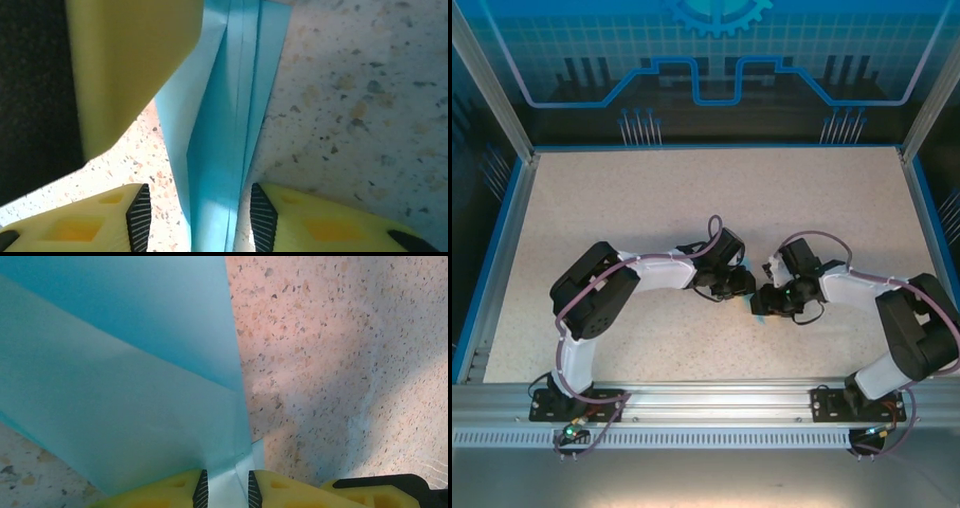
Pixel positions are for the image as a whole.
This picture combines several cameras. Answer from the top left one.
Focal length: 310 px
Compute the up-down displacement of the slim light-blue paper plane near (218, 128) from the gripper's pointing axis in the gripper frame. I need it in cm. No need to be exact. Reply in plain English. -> 2 centimeters up relative to the gripper axis.
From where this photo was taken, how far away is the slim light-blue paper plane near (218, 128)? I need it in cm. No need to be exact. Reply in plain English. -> It's about 9 centimeters away.
